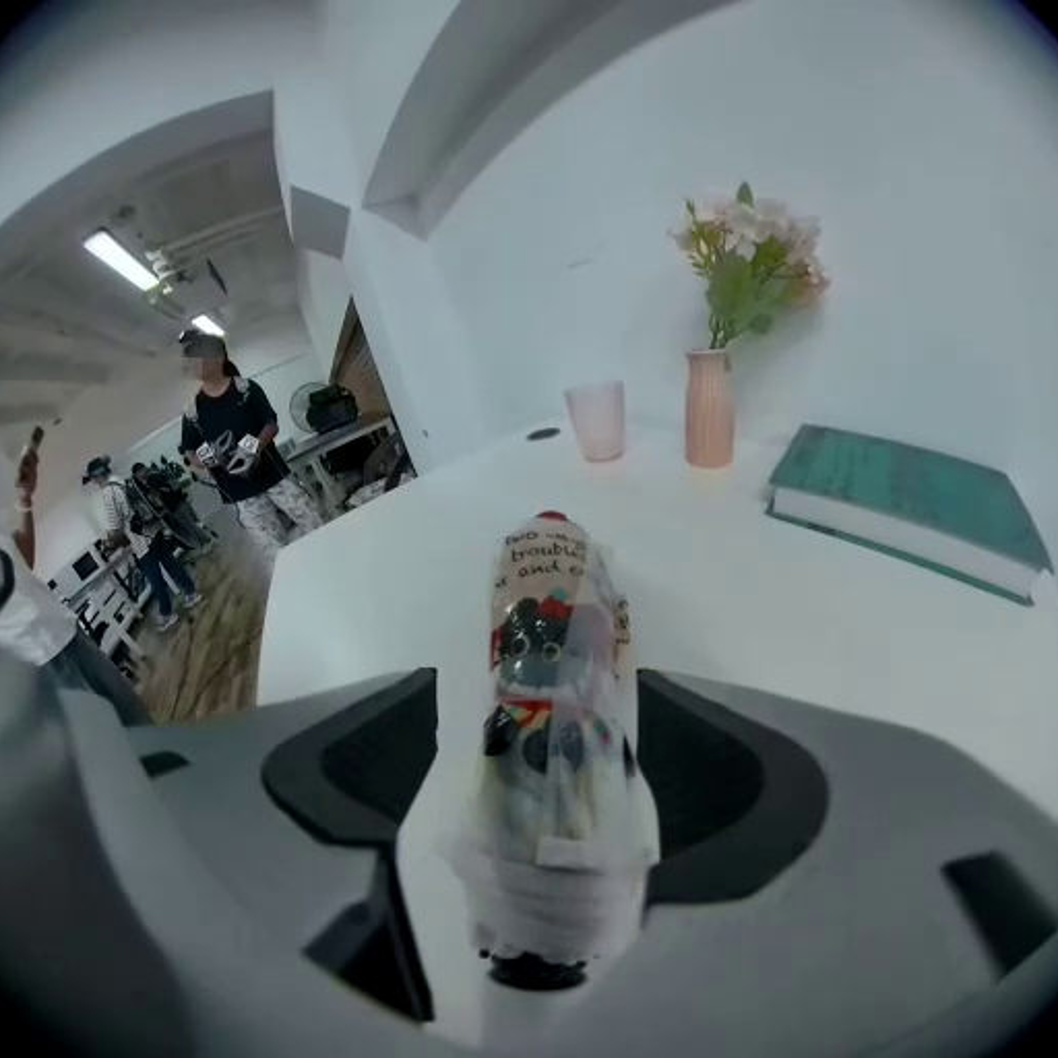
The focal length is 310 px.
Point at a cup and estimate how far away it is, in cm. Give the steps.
Location: (594, 406)
Edges: (572, 427), (623, 418)
Size in the image = √((623 − 572)² + (427 − 418)²) = 52 px
True size ≈ 6.7 cm
Depth = focal length × true size / size in the image = 310 × 6.7 / 52 = 39.9 cm
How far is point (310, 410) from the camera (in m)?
2.660
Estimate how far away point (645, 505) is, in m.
0.303
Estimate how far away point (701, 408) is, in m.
0.304
